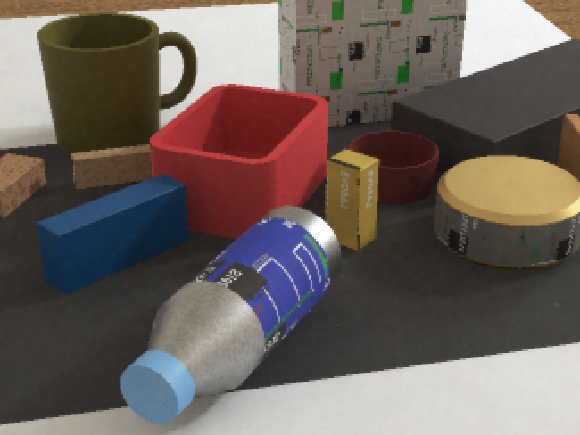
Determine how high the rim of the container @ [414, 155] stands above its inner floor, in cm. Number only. 2.3
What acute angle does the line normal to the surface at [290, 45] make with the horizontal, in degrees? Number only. 0
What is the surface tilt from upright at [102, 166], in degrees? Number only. 1
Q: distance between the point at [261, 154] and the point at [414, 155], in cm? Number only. 10.2
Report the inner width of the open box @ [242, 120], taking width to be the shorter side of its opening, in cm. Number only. 6.8
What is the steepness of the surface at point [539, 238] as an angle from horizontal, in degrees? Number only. 90
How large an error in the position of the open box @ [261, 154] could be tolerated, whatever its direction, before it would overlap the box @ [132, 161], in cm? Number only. 1.6
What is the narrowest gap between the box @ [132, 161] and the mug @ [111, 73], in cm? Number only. 3.1
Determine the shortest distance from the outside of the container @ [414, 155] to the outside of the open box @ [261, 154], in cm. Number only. 1.6
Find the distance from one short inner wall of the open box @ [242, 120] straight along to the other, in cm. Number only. 9.8
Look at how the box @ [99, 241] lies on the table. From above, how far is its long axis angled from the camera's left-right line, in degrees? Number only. 45
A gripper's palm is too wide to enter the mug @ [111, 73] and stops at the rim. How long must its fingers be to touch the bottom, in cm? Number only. 7.1
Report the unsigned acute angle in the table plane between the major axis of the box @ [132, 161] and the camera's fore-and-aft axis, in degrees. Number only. 74
